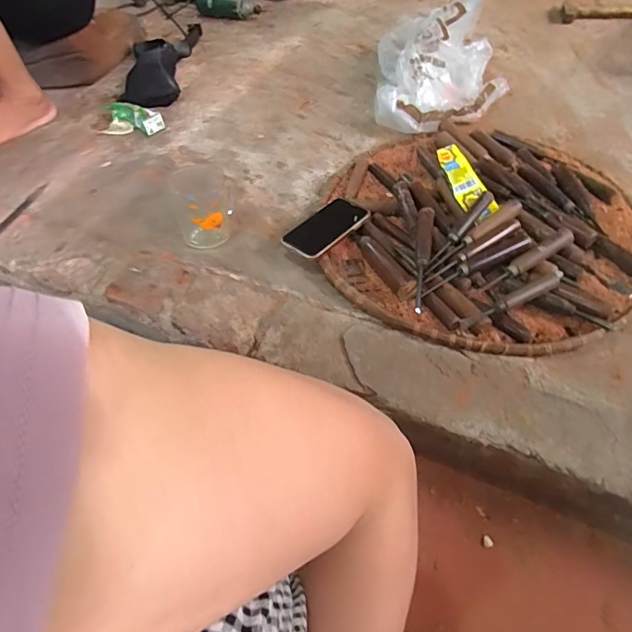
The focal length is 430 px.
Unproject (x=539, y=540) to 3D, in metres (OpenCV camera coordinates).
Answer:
(0.255, 0.254, 0.501)

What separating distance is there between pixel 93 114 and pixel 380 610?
1.135m

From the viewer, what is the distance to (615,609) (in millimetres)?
464

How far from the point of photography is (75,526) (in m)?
0.101

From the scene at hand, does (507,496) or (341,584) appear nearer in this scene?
(341,584)

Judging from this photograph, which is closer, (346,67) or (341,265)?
(341,265)

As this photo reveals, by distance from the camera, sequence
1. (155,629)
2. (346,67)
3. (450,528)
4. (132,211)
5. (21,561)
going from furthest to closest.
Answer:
(346,67), (132,211), (450,528), (155,629), (21,561)

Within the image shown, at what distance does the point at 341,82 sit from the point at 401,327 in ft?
2.425

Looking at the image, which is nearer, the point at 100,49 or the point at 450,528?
the point at 450,528

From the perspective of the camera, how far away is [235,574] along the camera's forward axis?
133mm

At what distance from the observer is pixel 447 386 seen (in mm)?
513

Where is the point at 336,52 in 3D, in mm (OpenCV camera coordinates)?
(55, -685, 1099)

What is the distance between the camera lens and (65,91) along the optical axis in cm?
107.2

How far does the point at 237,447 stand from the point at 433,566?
1.489 ft

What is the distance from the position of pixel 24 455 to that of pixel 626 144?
1.046 meters

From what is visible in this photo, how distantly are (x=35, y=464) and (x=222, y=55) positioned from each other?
127.4 centimetres

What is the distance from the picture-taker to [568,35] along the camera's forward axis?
1099 millimetres

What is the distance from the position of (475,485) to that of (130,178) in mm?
780

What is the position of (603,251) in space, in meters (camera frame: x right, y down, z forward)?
(0.424, -0.097, 0.631)

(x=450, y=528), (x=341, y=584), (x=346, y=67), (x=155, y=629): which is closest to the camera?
(x=155, y=629)

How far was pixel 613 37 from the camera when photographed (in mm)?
1063

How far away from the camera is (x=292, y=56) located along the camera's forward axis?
1.098 m

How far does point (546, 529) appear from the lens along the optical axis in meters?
0.505
